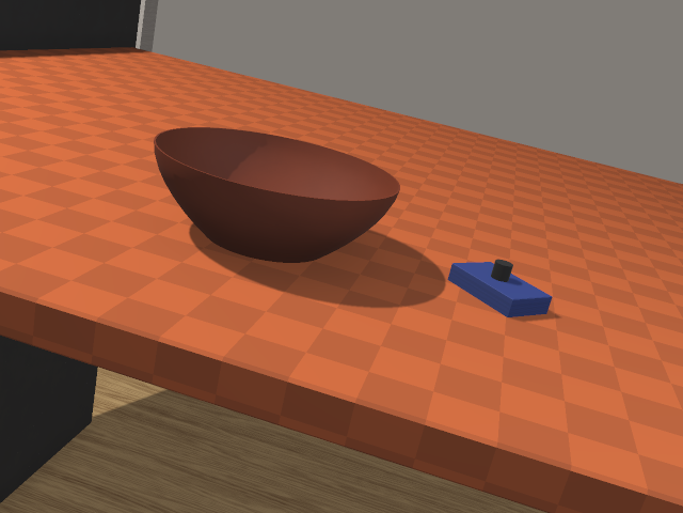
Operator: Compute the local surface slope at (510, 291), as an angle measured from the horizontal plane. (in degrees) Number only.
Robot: 2
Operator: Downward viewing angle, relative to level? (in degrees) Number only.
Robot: 19
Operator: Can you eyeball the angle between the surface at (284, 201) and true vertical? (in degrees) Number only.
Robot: 11
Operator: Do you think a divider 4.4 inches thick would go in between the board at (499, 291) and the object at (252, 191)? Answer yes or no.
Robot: No
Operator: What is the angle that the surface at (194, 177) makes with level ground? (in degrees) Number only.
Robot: 78
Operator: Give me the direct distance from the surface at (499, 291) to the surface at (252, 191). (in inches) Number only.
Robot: 7.8
